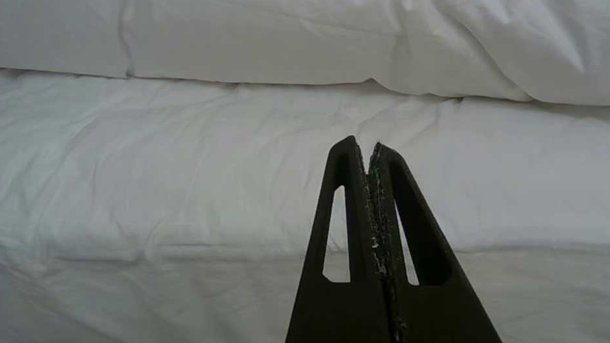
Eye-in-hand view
[request] If I'm looking through this camera, how far away is the surface at column 143, row 252 in centimeters? No need to be exact.
[reply] 38cm
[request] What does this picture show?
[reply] It shows a black two-fingered gripper in front of white, wrinkled bedding.
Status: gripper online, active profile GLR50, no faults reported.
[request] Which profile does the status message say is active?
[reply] GLR50
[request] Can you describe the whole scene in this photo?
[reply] A black gripper with two tapered, slotted fingers points up from the bottom of the view, with its tips close together. Behind it is white, wrinkled bedding, with a thicker folded layer across the top. Nothing is held between the fingers.
